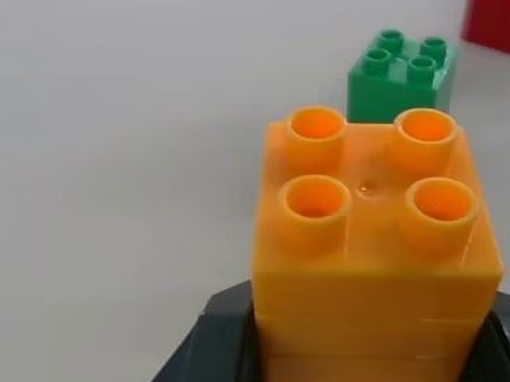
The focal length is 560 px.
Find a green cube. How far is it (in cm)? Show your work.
Location: (403, 74)
Edges: (348, 76), (454, 76)
Span in pixels = 454 - 348 = 106 px
True span ≈ 4.1 cm
Depth = focal length · true span / span in pixels = 560 · 4.1 / 106 = 21.7 cm
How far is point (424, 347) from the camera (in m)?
0.08
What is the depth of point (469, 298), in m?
0.07
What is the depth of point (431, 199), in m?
0.08
